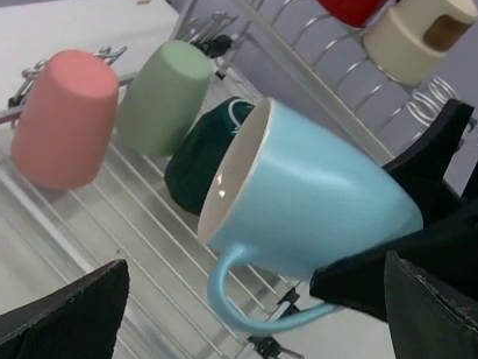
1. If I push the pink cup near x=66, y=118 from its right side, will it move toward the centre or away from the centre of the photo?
away from the centre
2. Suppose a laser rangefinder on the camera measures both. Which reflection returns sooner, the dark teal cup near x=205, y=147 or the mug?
the mug
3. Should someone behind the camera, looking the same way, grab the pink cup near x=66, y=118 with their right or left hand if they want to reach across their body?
right
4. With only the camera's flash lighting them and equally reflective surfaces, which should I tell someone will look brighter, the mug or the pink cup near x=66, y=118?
the mug
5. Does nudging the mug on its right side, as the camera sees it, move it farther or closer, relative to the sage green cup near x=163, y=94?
closer
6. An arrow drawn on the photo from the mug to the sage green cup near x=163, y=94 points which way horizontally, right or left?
left
